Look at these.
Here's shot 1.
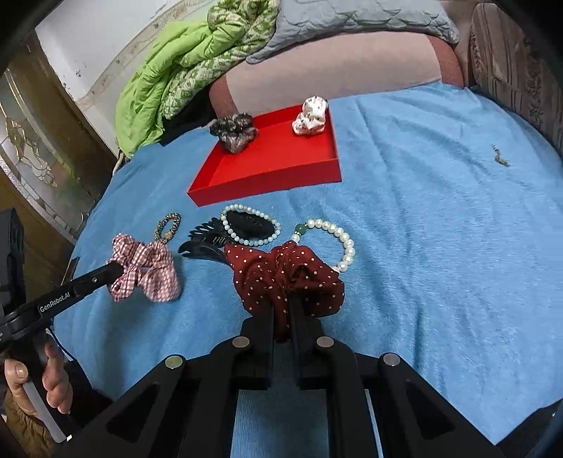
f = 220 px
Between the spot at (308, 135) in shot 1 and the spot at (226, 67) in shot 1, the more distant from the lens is the spot at (226, 67) in shot 1.
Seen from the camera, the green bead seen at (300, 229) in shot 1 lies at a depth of 9.2 inches.
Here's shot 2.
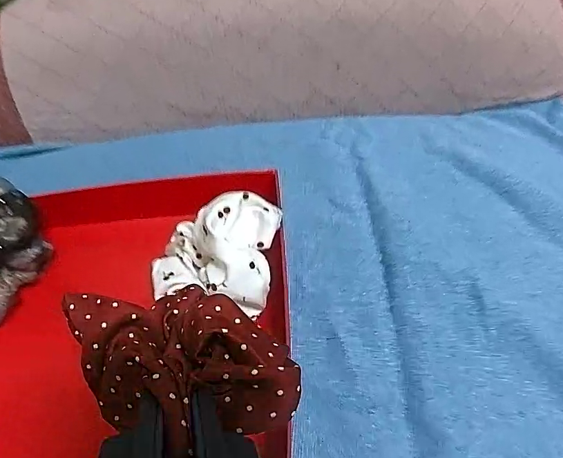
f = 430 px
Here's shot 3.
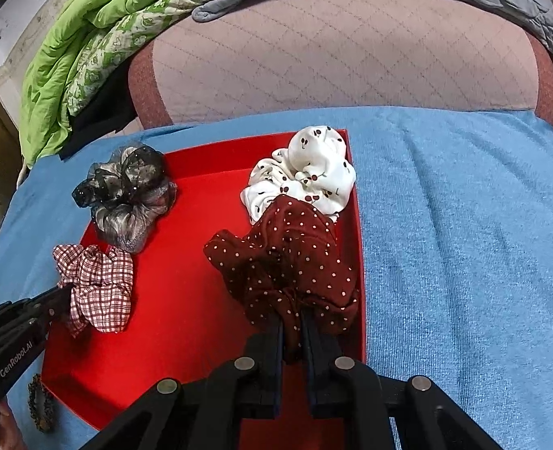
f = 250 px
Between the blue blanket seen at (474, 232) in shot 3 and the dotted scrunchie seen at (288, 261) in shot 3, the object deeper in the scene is the blue blanket.
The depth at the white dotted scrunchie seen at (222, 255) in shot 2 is 7.7 inches.
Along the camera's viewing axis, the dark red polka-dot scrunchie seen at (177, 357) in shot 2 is 4.5 inches out.
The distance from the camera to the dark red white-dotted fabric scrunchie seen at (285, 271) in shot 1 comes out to 4.8 inches.
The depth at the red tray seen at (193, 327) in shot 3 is 5.8 inches.
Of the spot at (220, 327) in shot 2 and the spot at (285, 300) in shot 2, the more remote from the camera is the spot at (285, 300) in shot 2.
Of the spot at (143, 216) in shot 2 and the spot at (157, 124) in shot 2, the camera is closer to the spot at (143, 216) in shot 2.
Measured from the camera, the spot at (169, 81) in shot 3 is 12.5 inches away.
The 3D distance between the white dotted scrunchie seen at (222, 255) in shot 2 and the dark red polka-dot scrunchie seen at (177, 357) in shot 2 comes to 3.3 inches.
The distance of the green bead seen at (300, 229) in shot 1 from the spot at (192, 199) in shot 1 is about 9.0 inches.
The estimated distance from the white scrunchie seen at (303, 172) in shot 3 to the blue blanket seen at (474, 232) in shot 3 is 5.3 inches.
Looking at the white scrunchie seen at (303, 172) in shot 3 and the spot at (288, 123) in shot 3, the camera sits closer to the white scrunchie seen at (303, 172) in shot 3.
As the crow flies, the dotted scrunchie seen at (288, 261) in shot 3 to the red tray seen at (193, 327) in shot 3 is 3.2 inches.
